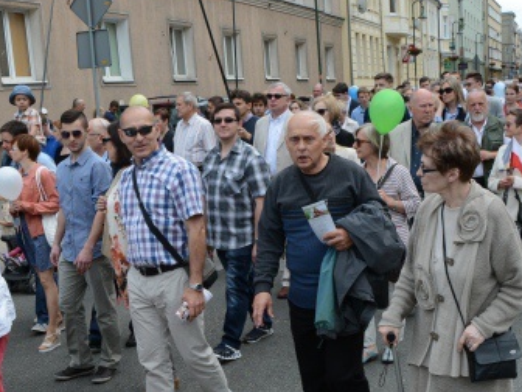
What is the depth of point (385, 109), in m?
6.434
